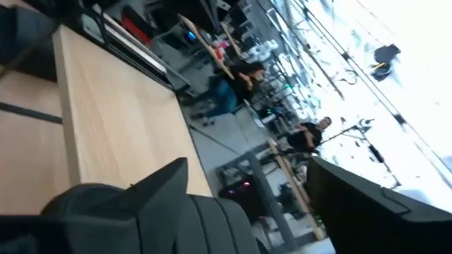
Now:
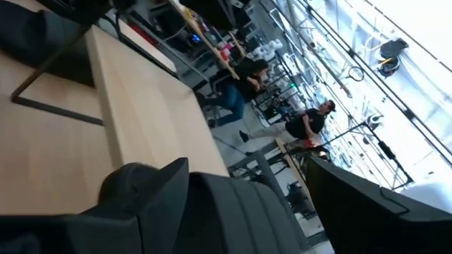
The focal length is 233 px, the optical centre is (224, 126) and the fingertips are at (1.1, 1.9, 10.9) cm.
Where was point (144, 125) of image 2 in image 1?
[112, 134]
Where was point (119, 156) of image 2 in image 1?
[77, 169]
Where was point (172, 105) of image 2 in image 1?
[150, 110]
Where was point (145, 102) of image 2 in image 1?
[116, 108]
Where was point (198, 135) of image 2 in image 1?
[176, 142]
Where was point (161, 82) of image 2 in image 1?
[138, 86]
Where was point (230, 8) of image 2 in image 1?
[214, 10]
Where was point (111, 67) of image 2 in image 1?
[78, 72]
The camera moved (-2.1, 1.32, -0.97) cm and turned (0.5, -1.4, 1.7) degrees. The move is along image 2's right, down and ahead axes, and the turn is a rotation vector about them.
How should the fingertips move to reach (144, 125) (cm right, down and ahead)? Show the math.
Same point in image 1: (112, 134)
Lens distortion: small
Without the rotation = (112, 134) rotated by (-0.5, 1.4, -1.7) degrees = (119, 139)
Parallax in x = 119 - 144 = -25 px
Pixels from centre = 119 - 224 = -105 px
Depth = (focal length · move right - pixels from centre · move ahead) / parallax = (233 · (-2.1) - (-105) · (-0.97)) / (-25) = (-489.3 - 101.85) / (-25) = -591.15 / (-25) = 23.6 cm
Right of the camera = (x - centre x) · depth / focal length = (144 - 224) · 23.6 / 233 = -8.1 cm
Down from the camera = (y - centre y) · depth / focal length = (125 - 126) · 23.6 / 233 = -0.1 cm
Offset = (right, down, depth) - fingertips = (-8.1, -0.1, 23.6) - (1.1, 1.9, 10.9) = (-9.2, -2.0, 12.7) cm
Between the fingers? no
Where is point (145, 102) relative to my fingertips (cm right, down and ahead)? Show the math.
Same point in image 1: (116, 108)
Lens distortion: small
Without the rotation = (116, 108) rotated by (-0.5, 1.4, -1.7) degrees = (122, 113)
Parallax in x = 122 - 145 = -23 px
Pixels from centre = 122 - 224 = -102 px
Depth = (focal length · move right - pixels from centre · move ahead) / parallax = (233 · (-2.1) - (-102) · (-0.97)) / (-23) = (-489.3 - 98.94) / (-23) = -588.24 / (-23) = 25.6 cm
Right of the camera = (x - centre x) · depth / focal length = (145 - 224) · 25.6 / 233 = -8.7 cm
Down from the camera = (y - centre y) · depth / focal length = (102 - 126) · 25.6 / 233 = -2.6 cm
Offset = (right, down, depth) - fingertips = (-8.7, -2.6, 25.6) - (1.1, 1.9, 10.9) = (-9.8, -4.5, 14.7) cm
Between the fingers? no
